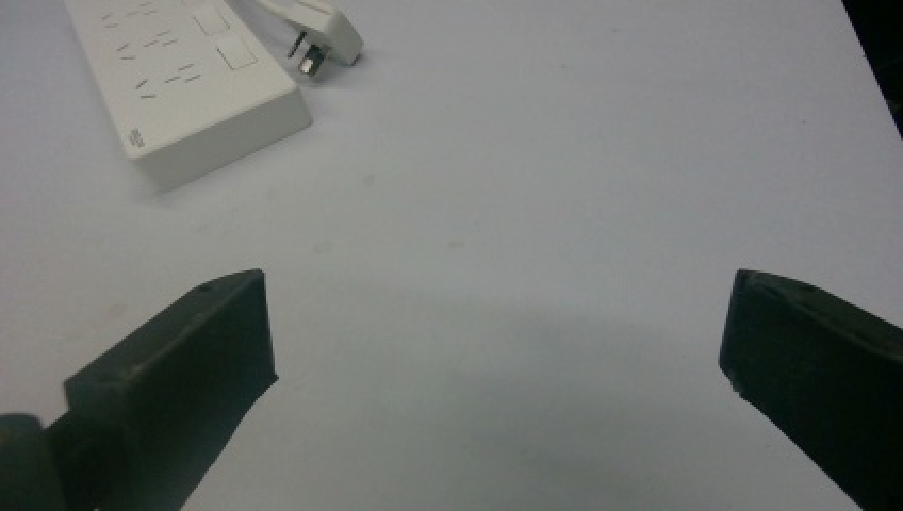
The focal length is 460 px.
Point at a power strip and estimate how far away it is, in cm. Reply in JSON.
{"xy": [186, 81], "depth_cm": 24.1}
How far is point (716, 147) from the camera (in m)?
0.225
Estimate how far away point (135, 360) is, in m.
0.060
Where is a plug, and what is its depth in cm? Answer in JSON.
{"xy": [324, 37], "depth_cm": 25.8}
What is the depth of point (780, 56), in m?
0.263
